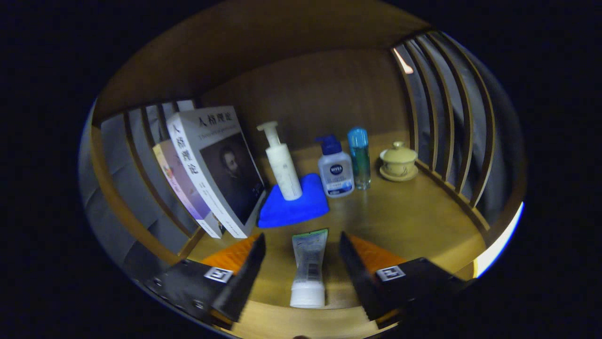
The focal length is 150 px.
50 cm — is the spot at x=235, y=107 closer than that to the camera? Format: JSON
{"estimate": true}

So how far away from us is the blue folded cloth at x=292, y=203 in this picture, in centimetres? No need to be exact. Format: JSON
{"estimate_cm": 29}

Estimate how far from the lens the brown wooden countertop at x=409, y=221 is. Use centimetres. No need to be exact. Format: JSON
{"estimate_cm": 19}

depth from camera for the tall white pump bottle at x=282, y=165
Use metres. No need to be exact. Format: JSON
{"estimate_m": 0.27}

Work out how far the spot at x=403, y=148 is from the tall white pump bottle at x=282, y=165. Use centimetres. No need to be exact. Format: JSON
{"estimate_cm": 26}

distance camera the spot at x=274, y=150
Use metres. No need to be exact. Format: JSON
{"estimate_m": 0.27}

